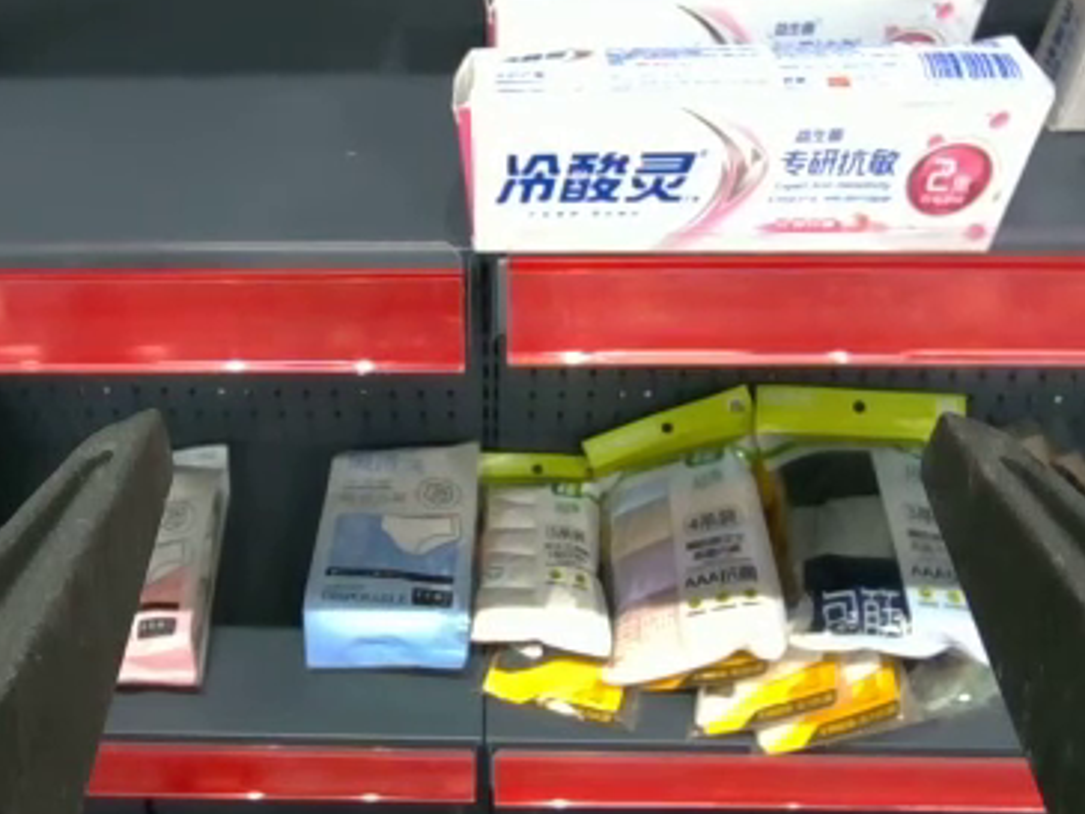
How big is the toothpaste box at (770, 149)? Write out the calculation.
Physical span: about 18.7 cm
Opposite edges: (467, 156), (1033, 143)
Span in pixels = sqrt((1033 - 467)^2 + (156 - 143)^2) = 566 px
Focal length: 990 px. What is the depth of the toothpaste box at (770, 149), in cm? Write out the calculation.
Distance = focal length * physical span / span in pixels = 990 * 18.7 / 566 = 32.7 cm
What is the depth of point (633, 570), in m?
0.73
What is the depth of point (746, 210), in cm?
33.8
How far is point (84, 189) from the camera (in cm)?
39.4
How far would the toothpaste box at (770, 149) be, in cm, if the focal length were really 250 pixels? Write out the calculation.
Distance = focal length * physical span / span in pixels = 250 * 18.7 / 566 = 8.3 cm
